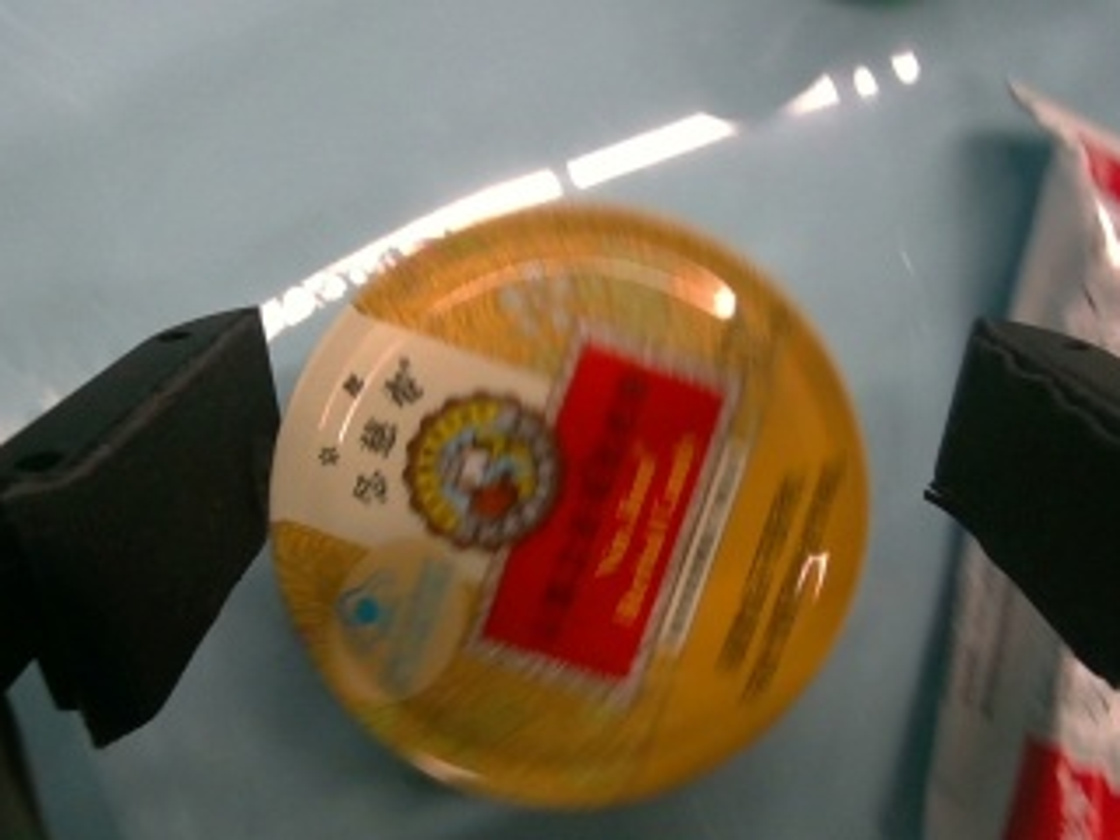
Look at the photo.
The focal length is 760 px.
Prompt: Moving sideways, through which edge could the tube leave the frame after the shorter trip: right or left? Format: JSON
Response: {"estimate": "right"}

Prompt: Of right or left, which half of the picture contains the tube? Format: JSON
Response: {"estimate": "right"}

